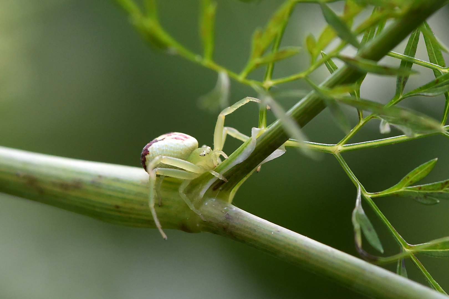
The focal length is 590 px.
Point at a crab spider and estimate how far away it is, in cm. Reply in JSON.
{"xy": [186, 157], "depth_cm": 5.5}
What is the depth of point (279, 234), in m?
0.038
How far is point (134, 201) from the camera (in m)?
0.043
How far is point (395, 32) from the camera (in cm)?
3.2
